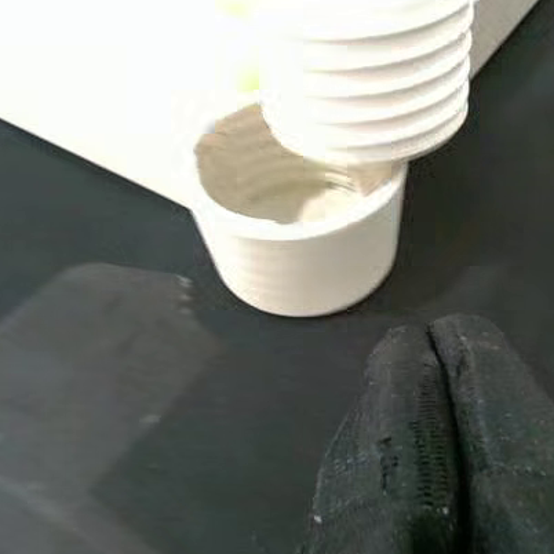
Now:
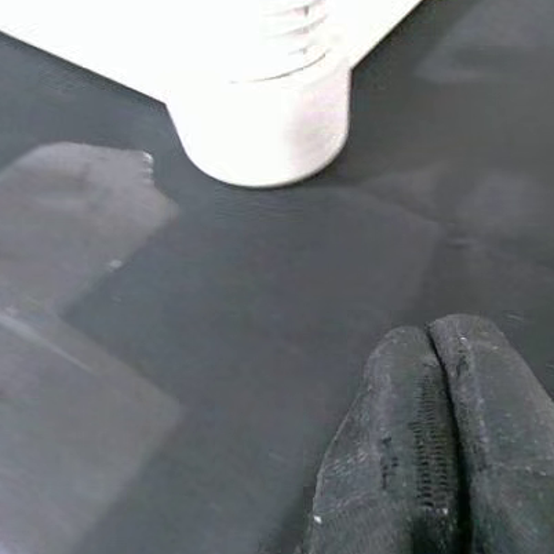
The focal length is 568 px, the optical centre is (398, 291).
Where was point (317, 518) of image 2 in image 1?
on the gripper
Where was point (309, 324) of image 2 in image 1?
hidden
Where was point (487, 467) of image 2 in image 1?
on the gripper
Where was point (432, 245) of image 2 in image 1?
hidden
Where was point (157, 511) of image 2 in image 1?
out of view
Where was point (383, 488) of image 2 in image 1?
on the gripper
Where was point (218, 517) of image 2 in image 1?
out of view
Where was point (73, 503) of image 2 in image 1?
out of view
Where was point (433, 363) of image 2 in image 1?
on the gripper
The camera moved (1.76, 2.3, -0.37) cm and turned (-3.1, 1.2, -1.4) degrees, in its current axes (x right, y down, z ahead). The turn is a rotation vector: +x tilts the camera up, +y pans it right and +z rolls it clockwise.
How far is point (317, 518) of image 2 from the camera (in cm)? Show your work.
In image 1: it moves with the camera, so can't triangulate
Depth by eye ≈ 6.1 cm
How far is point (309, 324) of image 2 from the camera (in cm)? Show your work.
In image 1: hidden, so can't triangulate
Depth by eye ≈ 18.5 cm
